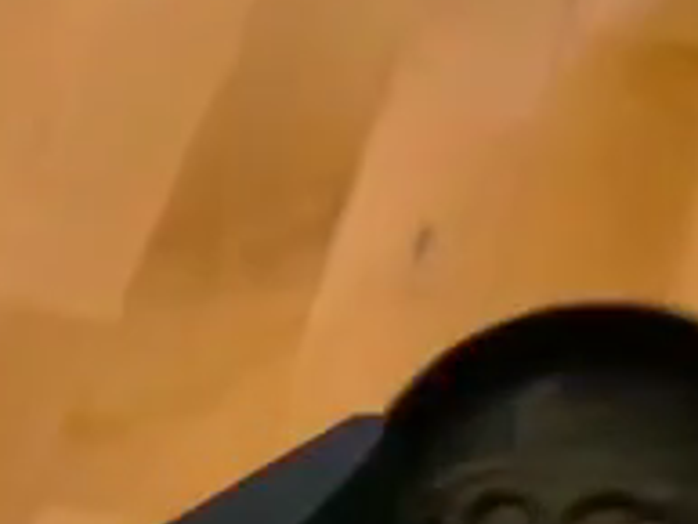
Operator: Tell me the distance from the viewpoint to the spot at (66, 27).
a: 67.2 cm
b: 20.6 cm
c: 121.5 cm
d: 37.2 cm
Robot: d
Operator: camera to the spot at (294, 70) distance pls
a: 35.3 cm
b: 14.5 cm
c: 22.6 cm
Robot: a
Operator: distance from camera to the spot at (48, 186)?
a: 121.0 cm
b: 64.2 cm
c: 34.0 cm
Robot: c
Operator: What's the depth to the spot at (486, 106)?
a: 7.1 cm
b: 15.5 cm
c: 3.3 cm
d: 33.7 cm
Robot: d
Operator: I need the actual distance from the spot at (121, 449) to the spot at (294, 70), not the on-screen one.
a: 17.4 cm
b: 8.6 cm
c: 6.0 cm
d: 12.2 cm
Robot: d
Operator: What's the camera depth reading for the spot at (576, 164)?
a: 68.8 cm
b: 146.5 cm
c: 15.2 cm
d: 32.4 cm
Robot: d
